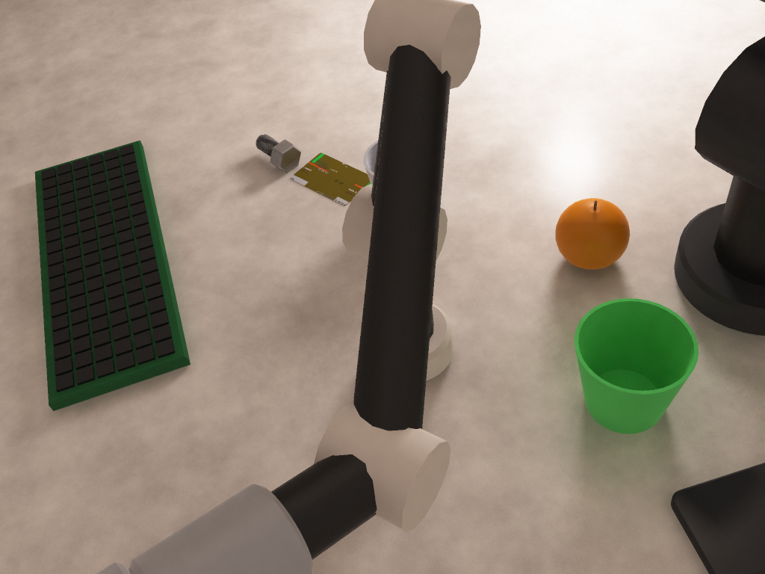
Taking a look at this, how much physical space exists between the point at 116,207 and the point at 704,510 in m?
0.67

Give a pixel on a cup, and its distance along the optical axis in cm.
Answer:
[633, 362], 67.4 cm

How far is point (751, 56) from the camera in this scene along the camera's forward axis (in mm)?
596

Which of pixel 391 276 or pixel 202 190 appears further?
pixel 202 190

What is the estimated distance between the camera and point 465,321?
743 millimetres

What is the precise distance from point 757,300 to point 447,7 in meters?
0.38

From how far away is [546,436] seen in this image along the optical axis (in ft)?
2.15

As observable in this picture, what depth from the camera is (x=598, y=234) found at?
72.0cm

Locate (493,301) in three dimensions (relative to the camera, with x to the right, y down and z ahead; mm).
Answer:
(106, 14, 754)

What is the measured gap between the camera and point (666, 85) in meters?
0.94

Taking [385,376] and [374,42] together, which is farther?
[374,42]

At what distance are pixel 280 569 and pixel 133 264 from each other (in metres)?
0.50

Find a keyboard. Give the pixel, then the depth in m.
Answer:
(104, 277), 0.813 m

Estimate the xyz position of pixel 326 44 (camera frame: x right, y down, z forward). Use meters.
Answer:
(-0.077, -0.333, 1.086)

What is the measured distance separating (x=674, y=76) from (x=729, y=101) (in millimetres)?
378

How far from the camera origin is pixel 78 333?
2.515 ft

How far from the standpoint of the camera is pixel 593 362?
0.67 meters

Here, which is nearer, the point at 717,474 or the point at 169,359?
the point at 717,474

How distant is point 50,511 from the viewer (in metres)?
0.66
